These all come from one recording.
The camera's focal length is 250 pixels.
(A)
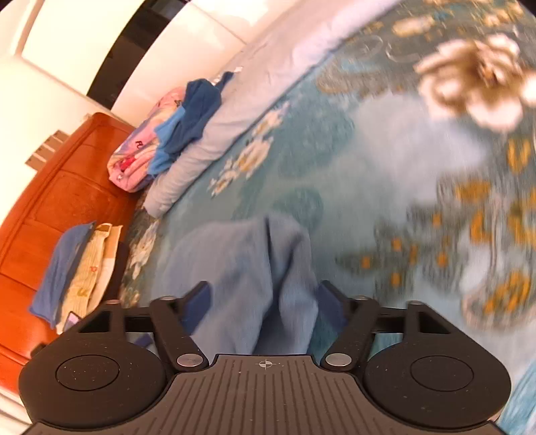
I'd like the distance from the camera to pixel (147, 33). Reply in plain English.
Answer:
The estimated depth of pixel (147, 33) from the camera is 47.8 inches.
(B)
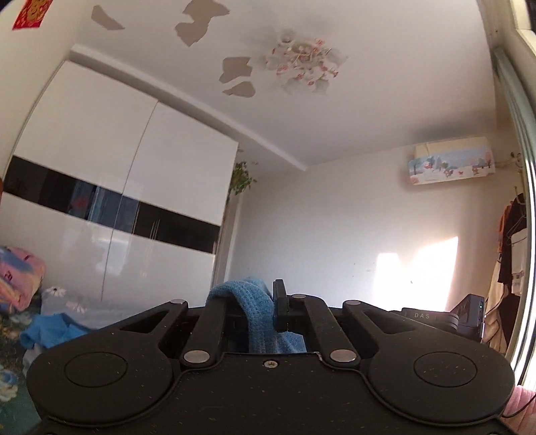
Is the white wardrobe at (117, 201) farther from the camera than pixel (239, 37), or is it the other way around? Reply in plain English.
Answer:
When the white wardrobe at (117, 201) and pixel (239, 37) are compared by camera distance, the farther is the white wardrobe at (117, 201).
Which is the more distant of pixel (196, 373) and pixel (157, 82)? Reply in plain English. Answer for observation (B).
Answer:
For pixel (196, 373) versus pixel (157, 82), the deeper object is pixel (157, 82).
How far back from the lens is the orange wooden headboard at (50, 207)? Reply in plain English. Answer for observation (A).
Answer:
The distance from the camera to the orange wooden headboard at (50, 207) is 32.5 inches.
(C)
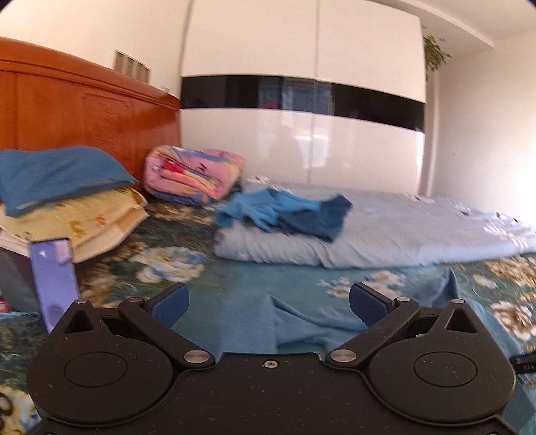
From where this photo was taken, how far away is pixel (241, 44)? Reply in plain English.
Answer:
Along the camera's viewing axis, pixel (241, 44) is 63.7 inches out.
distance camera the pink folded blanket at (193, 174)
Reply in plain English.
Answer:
From the viewpoint of this photo, the pink folded blanket at (193, 174) is 42.6 inches away.
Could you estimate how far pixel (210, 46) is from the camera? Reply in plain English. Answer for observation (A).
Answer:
Pixel (210, 46) has a depth from the camera of 54.3 inches.
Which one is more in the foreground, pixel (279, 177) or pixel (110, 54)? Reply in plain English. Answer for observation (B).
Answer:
In the depth comparison of pixel (279, 177) and pixel (110, 54), the closer one is pixel (110, 54).
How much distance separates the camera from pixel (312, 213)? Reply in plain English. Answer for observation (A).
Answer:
Pixel (312, 213) lies at roughly 9.3 inches from the camera.
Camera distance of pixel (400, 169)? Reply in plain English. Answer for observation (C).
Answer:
The camera sees pixel (400, 169) at a depth of 76.4 inches.
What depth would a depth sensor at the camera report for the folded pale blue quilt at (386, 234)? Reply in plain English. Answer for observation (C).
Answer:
Looking through the camera, the folded pale blue quilt at (386, 234) is about 28.1 inches away.
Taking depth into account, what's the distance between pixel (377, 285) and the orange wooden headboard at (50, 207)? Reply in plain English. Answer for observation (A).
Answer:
The actual distance between pixel (377, 285) and the orange wooden headboard at (50, 207) is close to 49.6 inches.
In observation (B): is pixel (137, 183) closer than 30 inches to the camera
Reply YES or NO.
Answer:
NO
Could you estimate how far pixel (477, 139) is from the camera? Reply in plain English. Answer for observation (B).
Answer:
From the lens, pixel (477, 139) is about 64.4 inches away.
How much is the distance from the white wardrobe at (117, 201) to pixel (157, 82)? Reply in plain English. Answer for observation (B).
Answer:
The white wardrobe at (117, 201) and pixel (157, 82) sit about 46.5 inches from each other.
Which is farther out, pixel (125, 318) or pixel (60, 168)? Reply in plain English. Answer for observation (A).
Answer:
Checking pixel (125, 318) against pixel (60, 168), the farther from the camera turns out to be pixel (60, 168).
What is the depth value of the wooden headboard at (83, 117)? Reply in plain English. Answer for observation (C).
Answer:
The wooden headboard at (83, 117) is at a depth of 23.1 inches.
